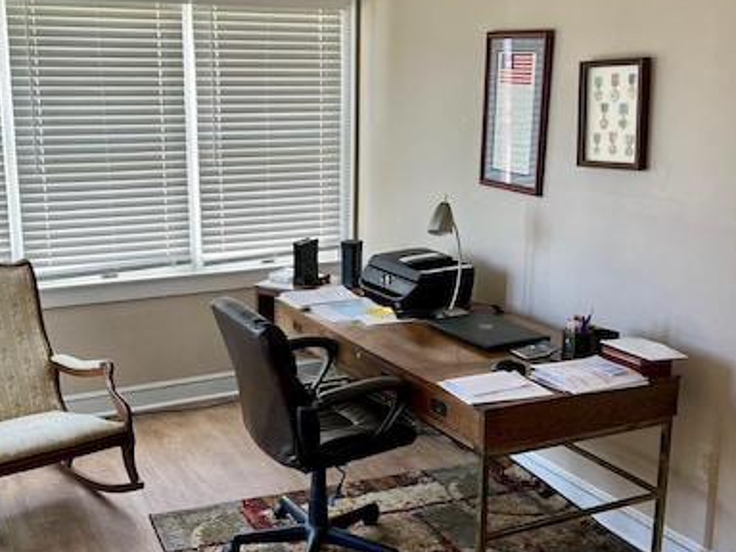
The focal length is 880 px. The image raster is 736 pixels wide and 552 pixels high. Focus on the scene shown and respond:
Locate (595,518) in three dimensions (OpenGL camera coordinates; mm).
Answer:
(853, -914, -3370)

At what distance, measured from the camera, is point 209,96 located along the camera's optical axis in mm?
4315

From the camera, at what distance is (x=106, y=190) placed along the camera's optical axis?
4.16m

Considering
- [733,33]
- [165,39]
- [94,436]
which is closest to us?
[733,33]

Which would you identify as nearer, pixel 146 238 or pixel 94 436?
pixel 94 436

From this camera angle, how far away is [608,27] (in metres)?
3.10

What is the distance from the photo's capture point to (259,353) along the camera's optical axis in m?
2.62

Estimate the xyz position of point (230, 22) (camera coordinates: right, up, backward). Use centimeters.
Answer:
(-67, 124, -431)

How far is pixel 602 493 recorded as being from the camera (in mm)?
3351

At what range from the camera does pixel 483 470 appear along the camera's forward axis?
8.25 feet

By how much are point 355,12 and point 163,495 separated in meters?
2.63

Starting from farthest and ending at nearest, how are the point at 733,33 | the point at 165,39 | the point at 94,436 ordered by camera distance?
1. the point at 165,39
2. the point at 94,436
3. the point at 733,33

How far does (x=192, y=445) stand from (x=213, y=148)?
1.46 meters

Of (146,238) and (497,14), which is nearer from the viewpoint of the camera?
(497,14)

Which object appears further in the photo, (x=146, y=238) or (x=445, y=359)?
(x=146, y=238)

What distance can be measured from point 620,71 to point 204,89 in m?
2.09

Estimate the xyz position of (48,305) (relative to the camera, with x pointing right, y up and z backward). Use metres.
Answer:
(-1.51, -0.14, -4.09)

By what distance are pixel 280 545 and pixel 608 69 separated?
2.02 meters

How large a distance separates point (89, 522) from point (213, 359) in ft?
4.57

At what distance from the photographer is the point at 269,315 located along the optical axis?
412 centimetres

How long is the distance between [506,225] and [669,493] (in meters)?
1.24

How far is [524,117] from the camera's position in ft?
11.6

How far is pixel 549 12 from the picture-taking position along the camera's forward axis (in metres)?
3.35
